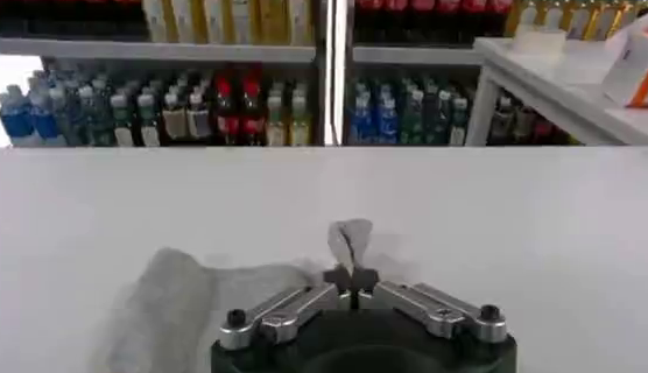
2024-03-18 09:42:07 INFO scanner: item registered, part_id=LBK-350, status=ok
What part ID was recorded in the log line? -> The recorded part ID was LBK-350.
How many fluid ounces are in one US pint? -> 16 fluid ounces
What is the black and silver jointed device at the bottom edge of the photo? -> A robot gripper
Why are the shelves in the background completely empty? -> They aren't; they're stocked with bottles.
So how far away from us is pixel [48, 129] in this picture in inches? Reply in plain English. -> The depth of pixel [48, 129] is 44.2 in.
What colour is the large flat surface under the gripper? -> White
